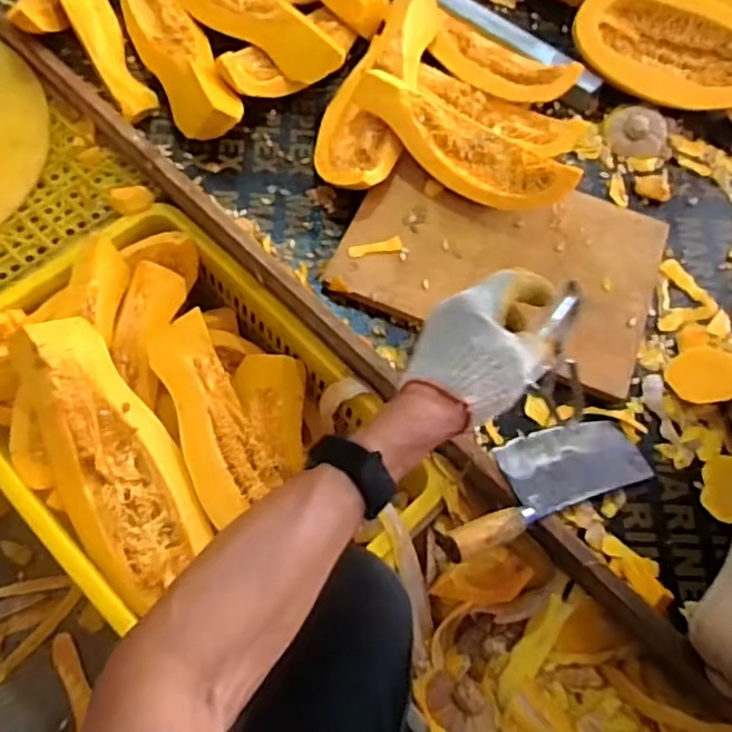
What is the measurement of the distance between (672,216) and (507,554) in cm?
53.4

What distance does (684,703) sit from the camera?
0.73 meters

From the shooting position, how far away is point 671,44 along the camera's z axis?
40.52 inches

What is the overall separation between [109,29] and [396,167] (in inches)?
17.54

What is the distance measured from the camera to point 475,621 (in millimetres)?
739

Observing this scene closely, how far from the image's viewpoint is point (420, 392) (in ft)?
1.52

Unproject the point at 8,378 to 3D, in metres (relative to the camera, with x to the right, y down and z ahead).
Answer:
(-0.413, 0.014, 0.771)

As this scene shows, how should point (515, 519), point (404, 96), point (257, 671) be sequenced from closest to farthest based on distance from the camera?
1. point (257, 671)
2. point (515, 519)
3. point (404, 96)

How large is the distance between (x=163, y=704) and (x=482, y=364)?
282 millimetres

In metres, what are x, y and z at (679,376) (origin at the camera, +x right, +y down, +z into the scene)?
(0.370, 0.012, 0.847)

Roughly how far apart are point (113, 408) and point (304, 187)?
384mm

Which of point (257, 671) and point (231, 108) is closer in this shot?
point (257, 671)

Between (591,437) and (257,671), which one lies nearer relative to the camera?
(257,671)

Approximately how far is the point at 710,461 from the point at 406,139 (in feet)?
1.72

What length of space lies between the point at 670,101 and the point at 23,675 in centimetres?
119.6

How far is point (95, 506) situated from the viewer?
0.73 m

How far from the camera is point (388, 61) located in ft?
3.10

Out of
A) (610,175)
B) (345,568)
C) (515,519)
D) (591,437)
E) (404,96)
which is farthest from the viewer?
(610,175)

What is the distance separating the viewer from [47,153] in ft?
2.96

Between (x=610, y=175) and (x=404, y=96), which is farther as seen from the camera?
(x=610, y=175)

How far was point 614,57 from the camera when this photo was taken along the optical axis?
1018 mm

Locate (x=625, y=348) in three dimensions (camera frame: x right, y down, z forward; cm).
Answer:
(30.6, -2.1, 84.2)

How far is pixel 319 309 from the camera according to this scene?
79.4 centimetres
